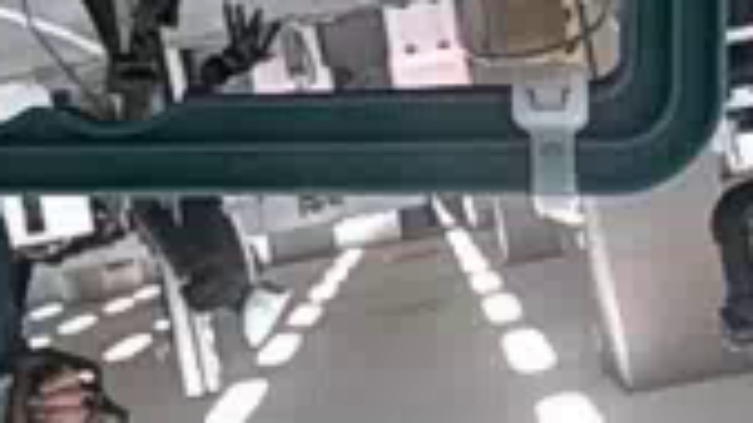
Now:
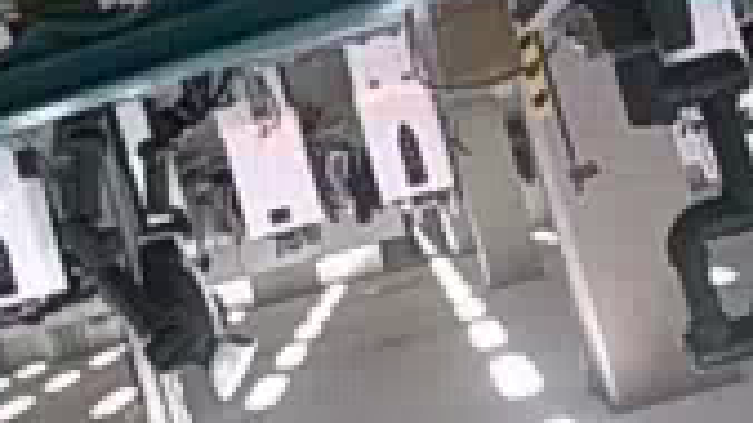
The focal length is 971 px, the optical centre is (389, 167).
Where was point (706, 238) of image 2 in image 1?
[751, 216]
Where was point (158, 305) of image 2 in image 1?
[196, 247]
